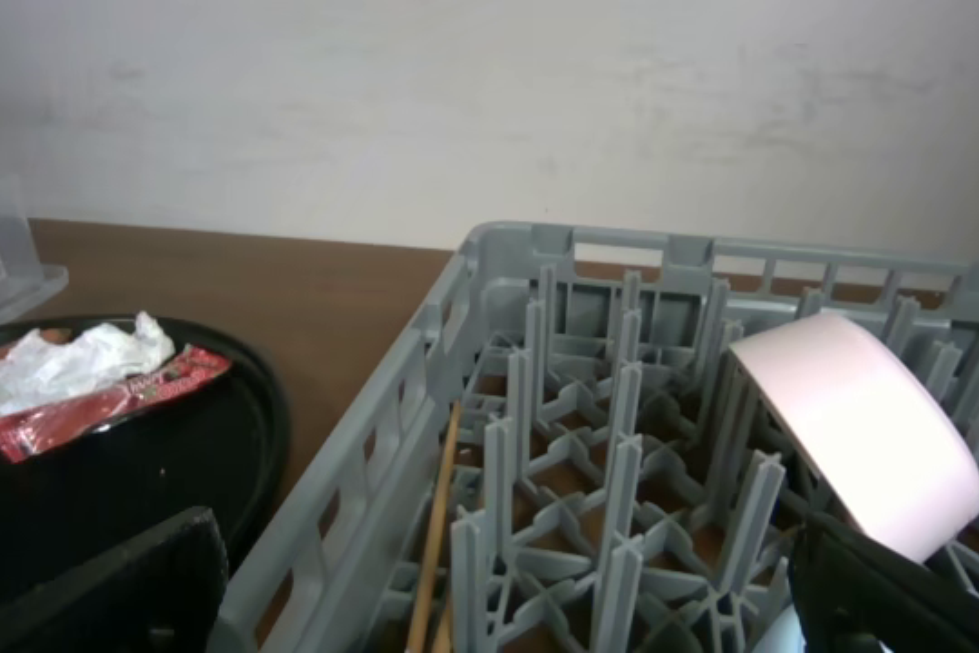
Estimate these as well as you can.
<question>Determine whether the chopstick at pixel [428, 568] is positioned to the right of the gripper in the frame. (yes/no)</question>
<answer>No</answer>
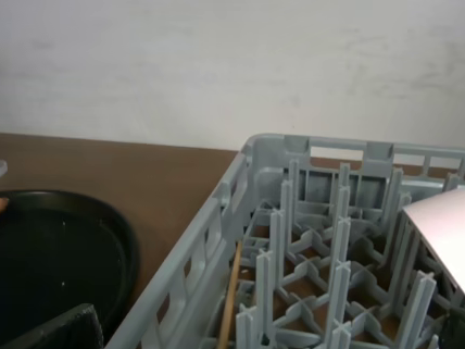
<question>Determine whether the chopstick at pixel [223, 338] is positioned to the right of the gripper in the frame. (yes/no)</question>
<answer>No</answer>
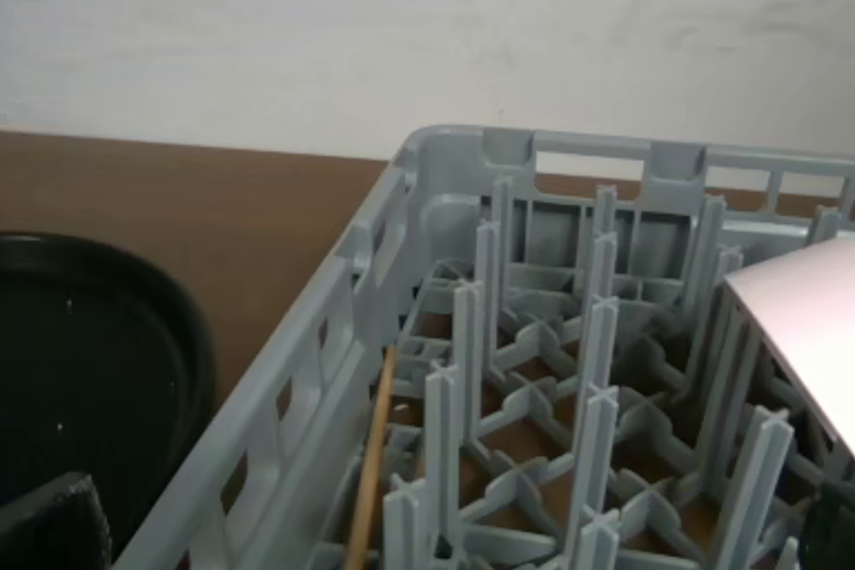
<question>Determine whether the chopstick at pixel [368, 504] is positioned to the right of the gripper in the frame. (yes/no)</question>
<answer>No</answer>
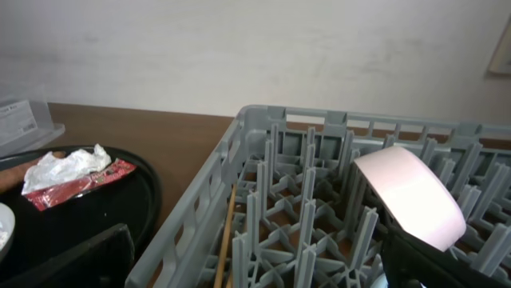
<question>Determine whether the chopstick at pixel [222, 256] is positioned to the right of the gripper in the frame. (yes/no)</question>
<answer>No</answer>
